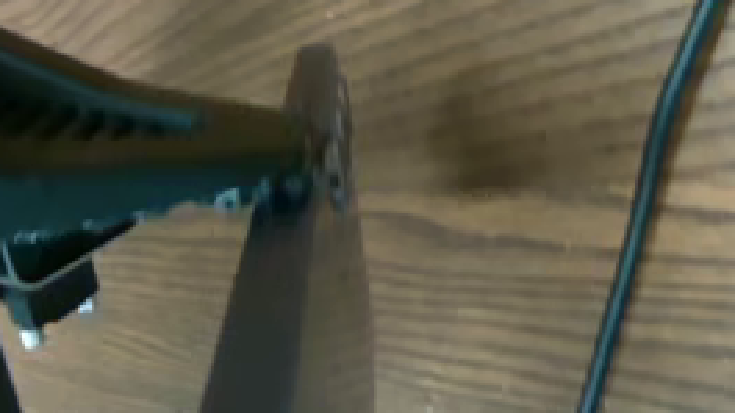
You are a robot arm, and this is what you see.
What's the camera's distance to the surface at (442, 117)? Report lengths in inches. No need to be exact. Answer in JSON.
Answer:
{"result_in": 10}
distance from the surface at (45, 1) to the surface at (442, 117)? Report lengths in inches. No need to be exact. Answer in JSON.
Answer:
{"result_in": 9}
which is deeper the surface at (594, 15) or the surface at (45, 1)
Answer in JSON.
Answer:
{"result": "surface at (45, 1)"}
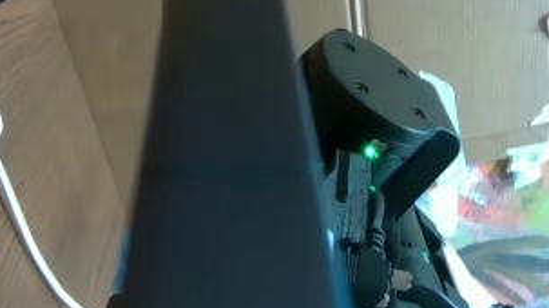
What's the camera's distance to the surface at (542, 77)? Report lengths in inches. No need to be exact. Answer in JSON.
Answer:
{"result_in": 39}
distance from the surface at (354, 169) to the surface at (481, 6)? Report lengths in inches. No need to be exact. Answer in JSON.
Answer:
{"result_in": 33}
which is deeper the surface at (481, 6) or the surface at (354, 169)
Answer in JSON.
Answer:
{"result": "surface at (481, 6)"}
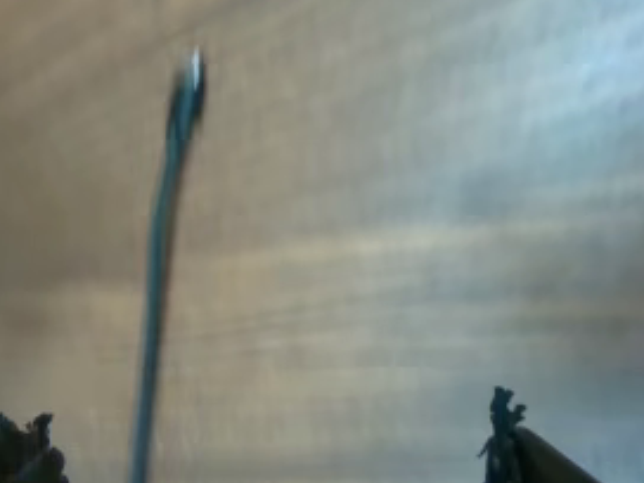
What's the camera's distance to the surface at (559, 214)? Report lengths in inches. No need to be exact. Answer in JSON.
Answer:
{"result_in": 9}
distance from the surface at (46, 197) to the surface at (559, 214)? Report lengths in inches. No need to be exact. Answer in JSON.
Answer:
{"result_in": 8}
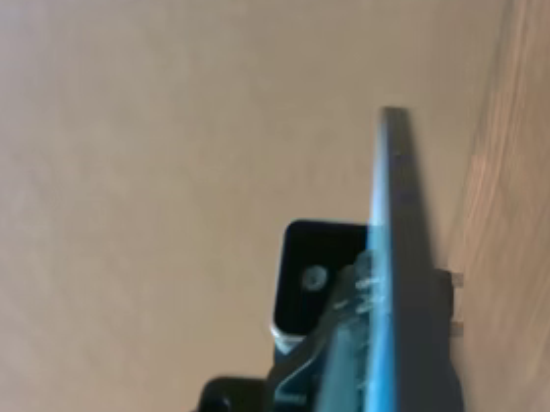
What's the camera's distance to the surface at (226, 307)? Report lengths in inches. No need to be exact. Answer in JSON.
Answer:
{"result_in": 25}
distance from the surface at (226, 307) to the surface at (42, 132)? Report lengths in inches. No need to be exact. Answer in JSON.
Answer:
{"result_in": 10}
